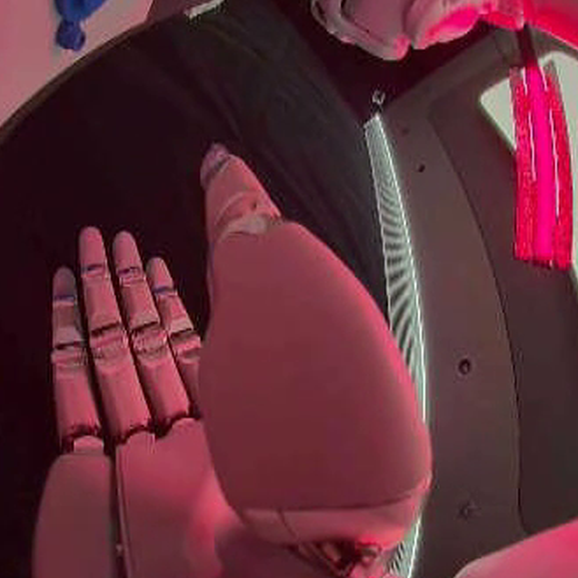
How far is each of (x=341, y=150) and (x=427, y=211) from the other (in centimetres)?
78.6

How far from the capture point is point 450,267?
1473mm

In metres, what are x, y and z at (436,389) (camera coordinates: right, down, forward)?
(0.894, 0.469, 1.265)

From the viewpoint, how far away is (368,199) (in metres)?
1.841

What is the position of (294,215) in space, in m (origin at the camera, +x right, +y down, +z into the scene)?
(0.026, -0.243, 0.972)

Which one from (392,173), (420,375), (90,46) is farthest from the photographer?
(392,173)

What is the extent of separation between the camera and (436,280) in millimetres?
1510

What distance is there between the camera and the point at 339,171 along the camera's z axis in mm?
1502

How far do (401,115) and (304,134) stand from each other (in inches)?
68.55

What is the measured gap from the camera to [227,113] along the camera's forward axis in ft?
2.572

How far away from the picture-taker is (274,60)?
123.2 centimetres

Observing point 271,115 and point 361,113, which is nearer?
point 271,115

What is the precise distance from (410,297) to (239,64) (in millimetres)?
1512

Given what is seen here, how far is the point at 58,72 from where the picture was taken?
0.109 meters

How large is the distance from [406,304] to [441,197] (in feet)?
2.589

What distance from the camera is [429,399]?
126.3cm

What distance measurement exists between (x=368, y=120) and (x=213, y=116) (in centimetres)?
245.2

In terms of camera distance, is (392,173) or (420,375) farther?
(392,173)

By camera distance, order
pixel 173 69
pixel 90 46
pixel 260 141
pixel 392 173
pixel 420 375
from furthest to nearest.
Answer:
pixel 392 173
pixel 420 375
pixel 260 141
pixel 173 69
pixel 90 46

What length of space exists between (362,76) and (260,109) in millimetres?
2042

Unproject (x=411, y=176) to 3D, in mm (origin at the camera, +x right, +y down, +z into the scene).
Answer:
(1128, -773, 1932)

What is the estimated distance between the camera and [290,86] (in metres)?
1.290

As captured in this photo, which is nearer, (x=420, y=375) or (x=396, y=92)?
(x=420, y=375)
